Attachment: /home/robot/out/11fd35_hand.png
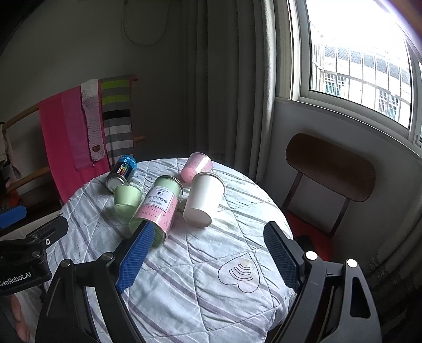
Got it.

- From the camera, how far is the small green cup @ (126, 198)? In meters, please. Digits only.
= 0.289
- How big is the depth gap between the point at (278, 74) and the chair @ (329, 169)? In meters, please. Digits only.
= 0.113
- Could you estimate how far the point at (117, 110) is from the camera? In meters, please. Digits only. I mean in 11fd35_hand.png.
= 0.897
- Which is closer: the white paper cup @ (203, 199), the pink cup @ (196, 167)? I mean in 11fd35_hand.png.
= white paper cup
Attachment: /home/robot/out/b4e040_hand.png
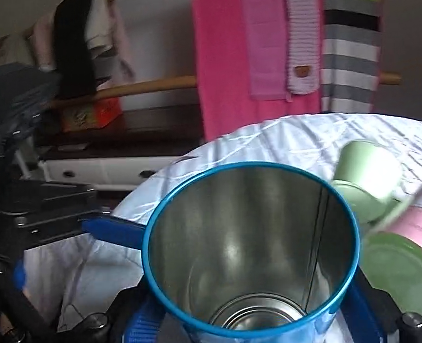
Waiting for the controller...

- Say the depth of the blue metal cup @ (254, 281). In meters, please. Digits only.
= 0.145
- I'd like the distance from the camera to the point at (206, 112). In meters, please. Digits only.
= 1.184
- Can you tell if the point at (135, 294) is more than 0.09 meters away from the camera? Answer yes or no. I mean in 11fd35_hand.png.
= Yes
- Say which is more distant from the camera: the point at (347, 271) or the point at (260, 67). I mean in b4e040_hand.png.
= point at (260, 67)
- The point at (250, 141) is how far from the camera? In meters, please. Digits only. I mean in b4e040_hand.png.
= 0.393
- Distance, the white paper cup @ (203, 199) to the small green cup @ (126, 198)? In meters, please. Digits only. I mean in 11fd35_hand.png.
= 0.151
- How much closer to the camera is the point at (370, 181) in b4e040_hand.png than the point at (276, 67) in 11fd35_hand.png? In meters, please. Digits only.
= 0.425
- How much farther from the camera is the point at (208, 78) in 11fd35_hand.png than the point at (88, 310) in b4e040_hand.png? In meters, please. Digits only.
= 0.749
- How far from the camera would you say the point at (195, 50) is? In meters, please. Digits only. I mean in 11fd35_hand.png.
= 0.917
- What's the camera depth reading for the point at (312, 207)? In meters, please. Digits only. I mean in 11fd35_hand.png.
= 0.690
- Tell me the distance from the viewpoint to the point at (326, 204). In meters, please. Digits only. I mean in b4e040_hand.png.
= 0.098
